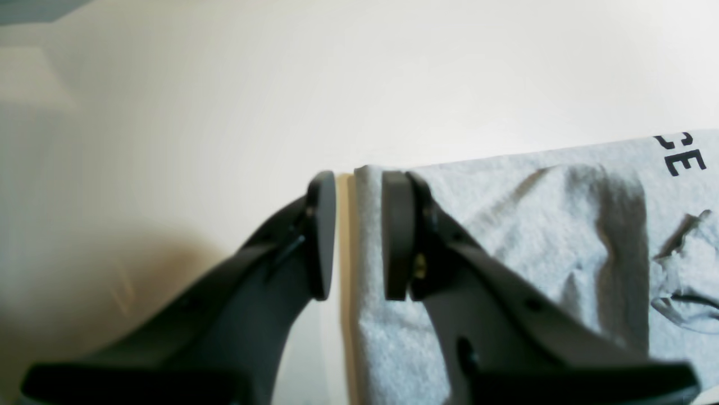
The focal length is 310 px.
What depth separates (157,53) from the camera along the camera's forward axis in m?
0.26

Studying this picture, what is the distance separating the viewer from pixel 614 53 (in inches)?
11.14

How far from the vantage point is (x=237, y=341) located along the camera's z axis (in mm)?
65

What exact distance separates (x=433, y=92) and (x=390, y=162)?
76 mm

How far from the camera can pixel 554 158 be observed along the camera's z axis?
0.26 metres

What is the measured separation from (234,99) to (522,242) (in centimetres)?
26.4

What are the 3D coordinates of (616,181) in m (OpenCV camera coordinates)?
(0.200, -0.019, 0.241)

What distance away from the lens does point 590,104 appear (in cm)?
27.1

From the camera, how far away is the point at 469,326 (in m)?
0.08

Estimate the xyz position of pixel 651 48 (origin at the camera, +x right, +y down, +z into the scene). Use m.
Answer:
(0.271, -0.149, 0.284)

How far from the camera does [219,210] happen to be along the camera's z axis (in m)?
0.24

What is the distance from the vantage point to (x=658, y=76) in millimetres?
278

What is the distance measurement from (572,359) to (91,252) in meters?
0.30

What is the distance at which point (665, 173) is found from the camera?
257 millimetres

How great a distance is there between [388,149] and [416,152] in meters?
0.02

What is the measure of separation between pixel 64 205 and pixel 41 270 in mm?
51

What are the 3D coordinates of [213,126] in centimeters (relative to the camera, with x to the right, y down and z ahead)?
(-12.6, -6.6, 25.4)

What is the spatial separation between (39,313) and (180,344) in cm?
27.4
